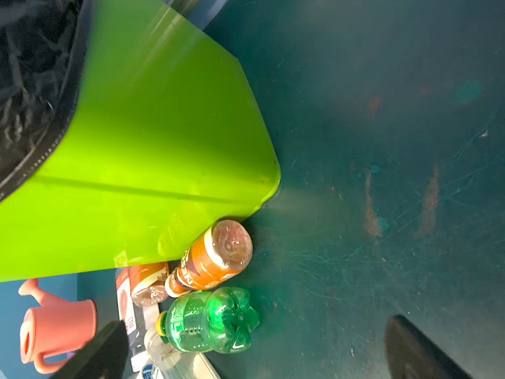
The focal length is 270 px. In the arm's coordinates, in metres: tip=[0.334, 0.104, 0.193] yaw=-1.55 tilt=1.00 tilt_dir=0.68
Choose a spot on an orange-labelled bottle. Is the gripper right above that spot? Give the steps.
Orange-labelled bottle: at (217, 256)
Going straight down, the gripper lands at: (398, 286)
Gap right in the image ≈ -0.154 m
Gap up in the image ≈ 0.022 m
Image right, in the arm's axes = (cos(yaw), sin(yaw)) = (cos(-1.55), sin(-1.55)) = (0.021, -1.000)
Image up, in the arm's axes = (-sin(yaw), cos(yaw)) = (1.000, 0.021)
Move = gap right × image right + gap up × image up = -0.154 × (0.021, -1.000) + 0.022 × (1.000, 0.021) = (0.019, 0.154) m
Target = tip + move = (0.334, 0.104) + (0.019, 0.154) = (0.353, 0.258) m
Length of the move = √(0.019² + 0.154²) = 0.155 m
Lined up (within 0.02 m)? 0.155 ≥ 0.02, so no
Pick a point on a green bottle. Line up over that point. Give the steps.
Green bottle: at (209, 320)
Going straight down, the gripper lands at: (398, 286)
Gap right in the image ≈ -0.169 m
Gap up in the image ≈ -0.038 m
Image right, in the arm's axes = (cos(yaw), sin(yaw)) = (cos(-1.55), sin(-1.55)) = (0.021, -1.000)
Image up, in the arm's axes = (-sin(yaw), cos(yaw)) = (1.000, 0.021)
Move = gap right × image right + gap up × image up = -0.169 × (0.021, -1.000) + (-0.038) × (1.000, 0.021) = (-0.042, 0.168) m
Target = tip + move = (0.334, 0.104) + (-0.042, 0.168) = (0.292, 0.272) m
Length of the move = √((-0.042)² + 0.168²) = 0.173 m
Lined up already (within 0.02 m)? 0.173 ≥ 0.02, so no
